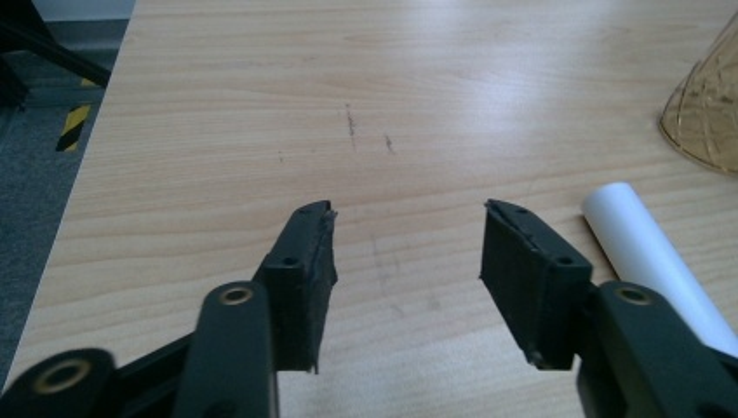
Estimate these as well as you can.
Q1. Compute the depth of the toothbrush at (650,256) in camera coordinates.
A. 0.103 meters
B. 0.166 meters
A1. B. 0.166 meters

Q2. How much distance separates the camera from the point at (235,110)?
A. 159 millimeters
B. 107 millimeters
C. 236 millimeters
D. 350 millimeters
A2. C. 236 millimeters

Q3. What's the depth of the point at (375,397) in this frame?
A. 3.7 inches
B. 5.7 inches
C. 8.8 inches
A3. B. 5.7 inches

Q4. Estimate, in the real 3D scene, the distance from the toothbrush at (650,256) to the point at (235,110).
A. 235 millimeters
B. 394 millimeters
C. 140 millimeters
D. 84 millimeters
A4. A. 235 millimeters

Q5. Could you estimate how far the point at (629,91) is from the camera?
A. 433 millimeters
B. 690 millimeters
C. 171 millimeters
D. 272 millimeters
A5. D. 272 millimeters

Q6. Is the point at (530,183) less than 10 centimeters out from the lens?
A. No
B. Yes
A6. A. No

